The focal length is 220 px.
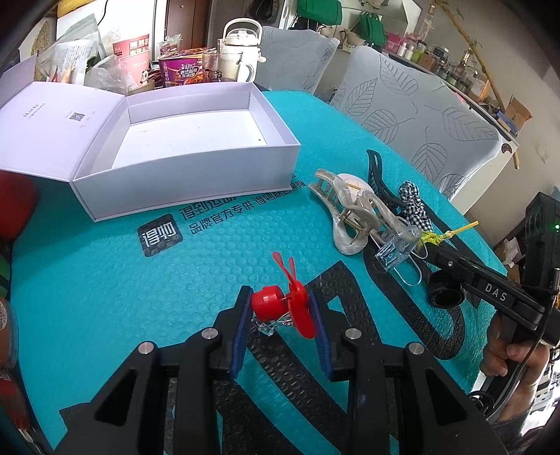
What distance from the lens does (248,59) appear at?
1.272 feet

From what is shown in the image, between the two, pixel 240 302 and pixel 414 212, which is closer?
pixel 240 302

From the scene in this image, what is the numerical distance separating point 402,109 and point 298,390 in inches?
22.77

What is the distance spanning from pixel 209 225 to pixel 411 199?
0.244 m

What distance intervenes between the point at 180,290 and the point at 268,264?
75 millimetres

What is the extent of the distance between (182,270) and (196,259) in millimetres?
16

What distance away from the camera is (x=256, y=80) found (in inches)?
28.08

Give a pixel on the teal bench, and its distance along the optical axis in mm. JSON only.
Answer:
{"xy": [105, 280], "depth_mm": 138}

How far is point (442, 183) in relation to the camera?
378 mm

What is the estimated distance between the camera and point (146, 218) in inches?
7.08

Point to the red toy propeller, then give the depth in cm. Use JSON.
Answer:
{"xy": [285, 301], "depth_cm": 10.6}

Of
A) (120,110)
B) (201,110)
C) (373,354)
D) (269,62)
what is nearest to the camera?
(373,354)

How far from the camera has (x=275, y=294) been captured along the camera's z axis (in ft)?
0.349

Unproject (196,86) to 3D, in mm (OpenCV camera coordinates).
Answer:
(-135, -246, 269)

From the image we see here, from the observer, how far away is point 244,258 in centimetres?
17.6

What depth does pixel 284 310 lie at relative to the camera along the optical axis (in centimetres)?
10.6

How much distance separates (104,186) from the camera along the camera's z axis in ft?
0.465

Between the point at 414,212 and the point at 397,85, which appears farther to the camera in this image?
the point at 397,85

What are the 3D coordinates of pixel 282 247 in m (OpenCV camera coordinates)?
(0.003, 0.009, 0.189)
